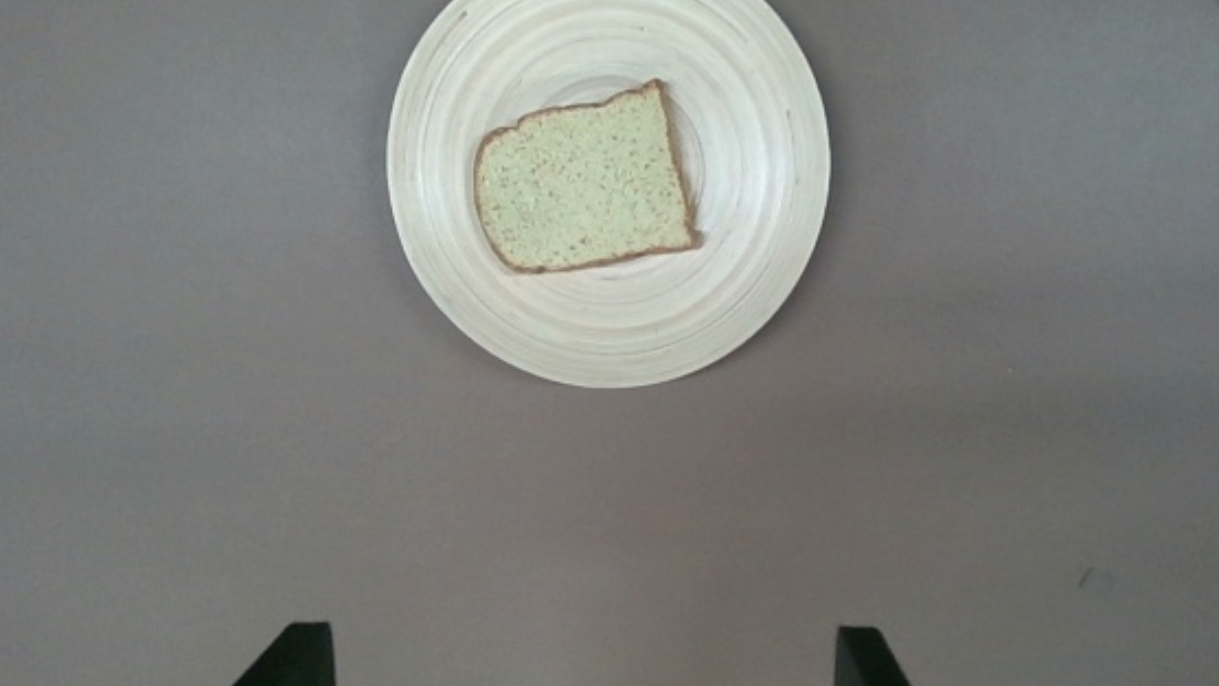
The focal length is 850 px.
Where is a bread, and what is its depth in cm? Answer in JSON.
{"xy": [579, 183], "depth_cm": 58.9}
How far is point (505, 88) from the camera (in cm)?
59.1
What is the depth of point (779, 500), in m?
0.65
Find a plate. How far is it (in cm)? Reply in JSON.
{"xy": [584, 18], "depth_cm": 57.6}
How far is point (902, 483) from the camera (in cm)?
64.5
